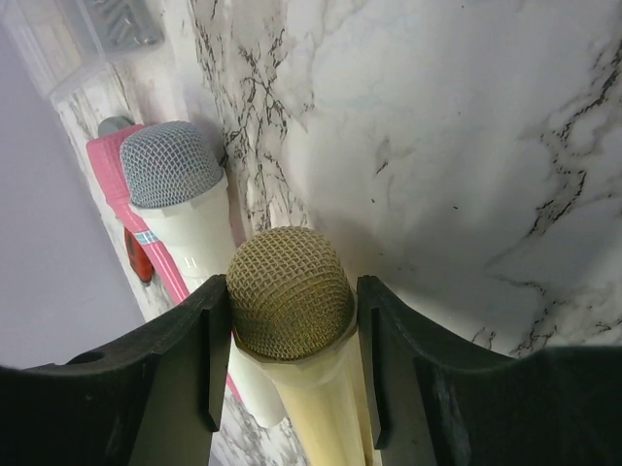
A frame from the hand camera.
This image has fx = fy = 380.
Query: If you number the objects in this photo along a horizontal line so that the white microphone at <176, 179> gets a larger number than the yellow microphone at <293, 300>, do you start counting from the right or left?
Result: Right
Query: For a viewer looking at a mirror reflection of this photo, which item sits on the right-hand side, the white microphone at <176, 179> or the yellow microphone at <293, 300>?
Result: The white microphone
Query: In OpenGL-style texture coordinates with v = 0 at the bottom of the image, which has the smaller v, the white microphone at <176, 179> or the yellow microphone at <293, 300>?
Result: The yellow microphone
